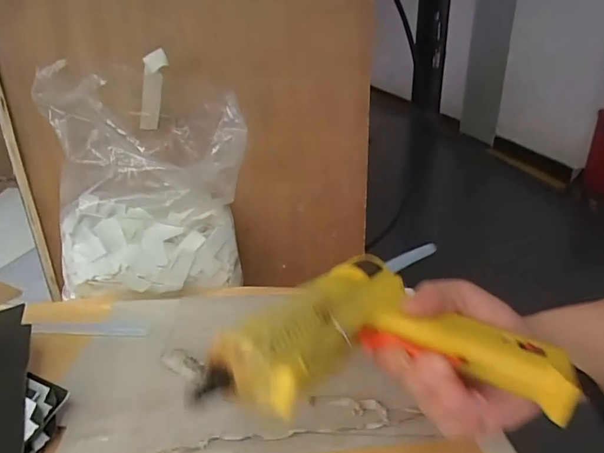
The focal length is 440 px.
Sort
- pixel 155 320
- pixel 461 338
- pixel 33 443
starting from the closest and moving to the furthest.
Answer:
pixel 461 338 → pixel 33 443 → pixel 155 320

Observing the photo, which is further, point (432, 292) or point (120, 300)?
point (120, 300)

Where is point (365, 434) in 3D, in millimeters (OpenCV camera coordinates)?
(47, 154, 328)

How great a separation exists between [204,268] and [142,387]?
0.15m

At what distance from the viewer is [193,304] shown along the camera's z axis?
1.538ft

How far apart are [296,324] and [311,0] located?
1.800ft

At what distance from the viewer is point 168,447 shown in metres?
0.31

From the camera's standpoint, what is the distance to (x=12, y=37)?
49.1 centimetres

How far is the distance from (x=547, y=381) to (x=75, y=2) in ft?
1.78

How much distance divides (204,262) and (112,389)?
0.16 m

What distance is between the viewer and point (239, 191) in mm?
529

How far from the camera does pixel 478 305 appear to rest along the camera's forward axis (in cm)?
29.4

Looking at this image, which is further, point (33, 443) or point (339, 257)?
point (339, 257)

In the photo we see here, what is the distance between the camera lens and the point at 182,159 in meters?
0.51

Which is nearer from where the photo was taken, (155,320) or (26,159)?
(155,320)

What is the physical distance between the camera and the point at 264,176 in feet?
1.71

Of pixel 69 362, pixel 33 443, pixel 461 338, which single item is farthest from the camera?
pixel 69 362

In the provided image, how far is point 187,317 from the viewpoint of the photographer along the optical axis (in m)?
0.44

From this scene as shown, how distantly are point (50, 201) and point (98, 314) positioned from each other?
15.8 centimetres

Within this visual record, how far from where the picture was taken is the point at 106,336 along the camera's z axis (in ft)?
1.42

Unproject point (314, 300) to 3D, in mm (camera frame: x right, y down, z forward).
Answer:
(7, 44, 262)

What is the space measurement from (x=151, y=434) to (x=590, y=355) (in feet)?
1.04

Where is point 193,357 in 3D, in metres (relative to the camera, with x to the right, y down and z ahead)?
(-0.094, 0.114, 0.385)
